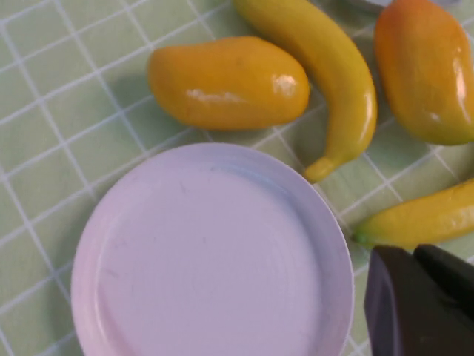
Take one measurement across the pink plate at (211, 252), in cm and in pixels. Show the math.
Physical size ≈ 18.4 cm
Opposite edges: (77, 249), (347, 249)
Apparent size = 347 − 77 = 270 px
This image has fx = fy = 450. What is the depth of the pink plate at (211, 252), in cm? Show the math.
Distance from the camera = focal length × physical size / apparent size = 450 × 18.4 / 270 = 30.7 cm
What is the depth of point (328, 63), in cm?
33.4
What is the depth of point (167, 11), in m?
0.386
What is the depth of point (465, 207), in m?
0.310
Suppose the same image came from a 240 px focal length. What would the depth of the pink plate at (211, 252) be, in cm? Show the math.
Distance from the camera = focal length × physical size / apparent size = 240 × 18.4 / 270 = 16.4 cm
